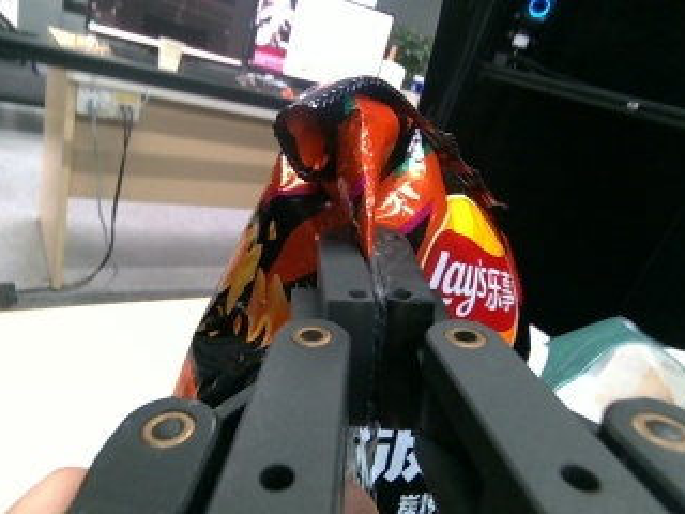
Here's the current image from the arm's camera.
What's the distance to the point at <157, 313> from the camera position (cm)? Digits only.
44.4
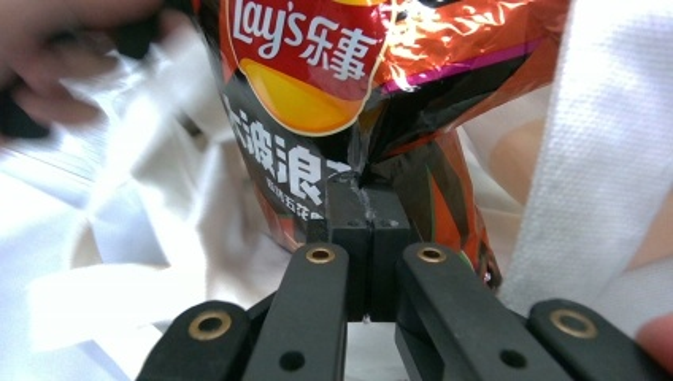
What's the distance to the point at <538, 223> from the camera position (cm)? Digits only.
8.0
